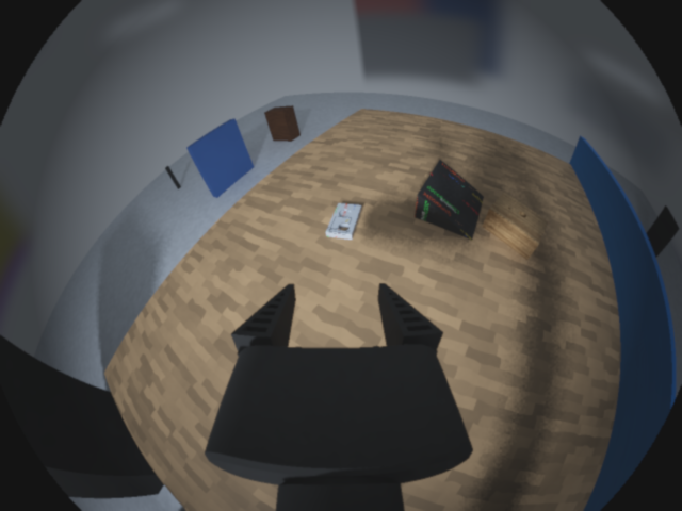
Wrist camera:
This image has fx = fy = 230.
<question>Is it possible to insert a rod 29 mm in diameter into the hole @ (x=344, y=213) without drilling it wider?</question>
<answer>no</answer>
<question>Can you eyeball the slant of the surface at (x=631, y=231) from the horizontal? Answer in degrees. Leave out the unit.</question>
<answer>90</answer>
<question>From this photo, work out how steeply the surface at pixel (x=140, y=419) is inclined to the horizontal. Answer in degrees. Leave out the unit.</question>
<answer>0</answer>
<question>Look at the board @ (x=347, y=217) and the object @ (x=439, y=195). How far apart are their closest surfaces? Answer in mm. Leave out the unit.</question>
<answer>84</answer>
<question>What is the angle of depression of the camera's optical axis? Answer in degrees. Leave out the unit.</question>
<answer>52</answer>
